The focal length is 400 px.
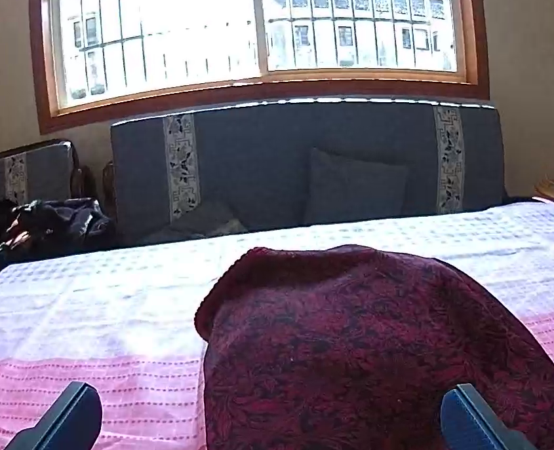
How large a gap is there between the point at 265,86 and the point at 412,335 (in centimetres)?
142.6

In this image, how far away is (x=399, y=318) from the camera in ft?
0.841

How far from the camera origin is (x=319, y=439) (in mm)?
177

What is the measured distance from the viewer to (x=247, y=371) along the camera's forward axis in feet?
0.767

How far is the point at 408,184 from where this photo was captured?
55.74 inches

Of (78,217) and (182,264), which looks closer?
(182,264)

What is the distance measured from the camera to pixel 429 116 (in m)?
1.393

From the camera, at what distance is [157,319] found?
1.647 ft

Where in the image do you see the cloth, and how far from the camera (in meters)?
[373,413], 0.191 meters

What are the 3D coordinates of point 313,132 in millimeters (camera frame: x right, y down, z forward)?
(127, -328, 1397)

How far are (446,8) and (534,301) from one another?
5.602 feet

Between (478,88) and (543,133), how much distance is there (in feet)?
1.300

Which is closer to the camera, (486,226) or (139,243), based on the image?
(486,226)

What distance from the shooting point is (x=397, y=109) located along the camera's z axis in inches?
54.66

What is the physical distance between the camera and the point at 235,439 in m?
0.187

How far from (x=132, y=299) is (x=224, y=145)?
949 millimetres

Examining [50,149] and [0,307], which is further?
[50,149]

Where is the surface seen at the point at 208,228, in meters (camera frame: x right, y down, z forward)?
(-0.241, 0.012, 1.398)
